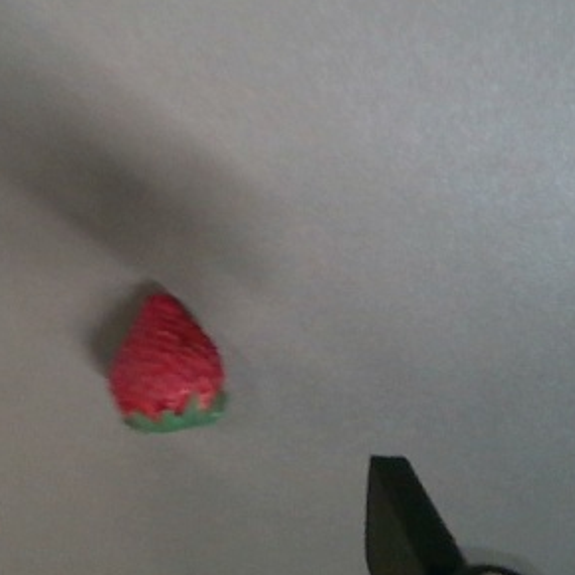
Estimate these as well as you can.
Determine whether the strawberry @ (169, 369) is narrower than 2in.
Yes.
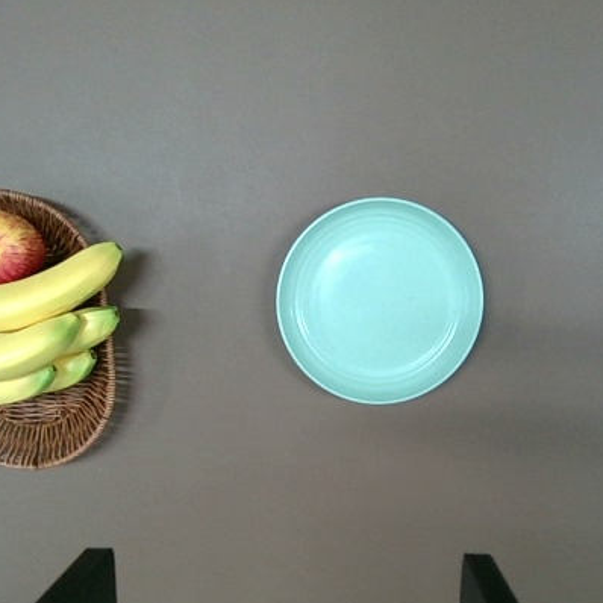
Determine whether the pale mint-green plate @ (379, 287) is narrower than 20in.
Yes.
